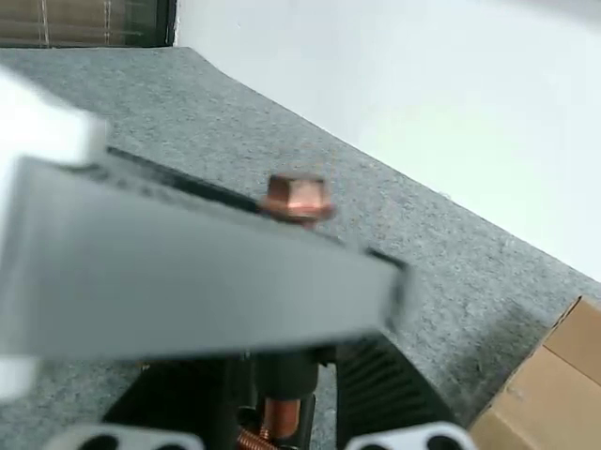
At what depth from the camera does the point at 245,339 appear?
0.231 ft

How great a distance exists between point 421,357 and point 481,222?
0.23m

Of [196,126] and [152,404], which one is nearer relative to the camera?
[152,404]

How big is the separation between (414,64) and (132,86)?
1.122ft

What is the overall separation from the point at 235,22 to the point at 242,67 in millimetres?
61

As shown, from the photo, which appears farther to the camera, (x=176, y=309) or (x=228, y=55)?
(x=228, y=55)

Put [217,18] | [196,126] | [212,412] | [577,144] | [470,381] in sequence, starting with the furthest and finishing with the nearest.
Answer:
1. [217,18]
2. [196,126]
3. [577,144]
4. [470,381]
5. [212,412]

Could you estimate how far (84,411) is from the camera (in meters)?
0.20

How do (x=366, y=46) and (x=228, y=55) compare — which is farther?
(x=228, y=55)

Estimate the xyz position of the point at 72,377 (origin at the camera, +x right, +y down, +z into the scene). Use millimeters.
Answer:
(-118, 75, 210)

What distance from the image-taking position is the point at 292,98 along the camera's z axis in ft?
1.92

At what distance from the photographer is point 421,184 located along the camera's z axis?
0.50m

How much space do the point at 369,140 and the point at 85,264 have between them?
1.623ft

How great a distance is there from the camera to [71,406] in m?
0.20

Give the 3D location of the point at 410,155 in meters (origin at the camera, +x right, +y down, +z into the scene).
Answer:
(0.117, -0.083, 0.499)

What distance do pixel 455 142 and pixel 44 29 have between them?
568 millimetres

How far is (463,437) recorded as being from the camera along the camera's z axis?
75mm

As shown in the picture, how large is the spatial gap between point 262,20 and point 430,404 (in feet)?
1.94

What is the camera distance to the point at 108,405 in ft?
0.67

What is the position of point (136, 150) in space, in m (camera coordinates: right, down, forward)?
(-0.167, -0.072, 0.405)

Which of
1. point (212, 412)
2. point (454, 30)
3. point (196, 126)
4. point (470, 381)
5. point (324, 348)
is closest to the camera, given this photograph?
point (212, 412)

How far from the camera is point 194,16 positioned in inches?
25.80

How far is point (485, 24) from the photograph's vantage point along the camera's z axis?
41.2cm
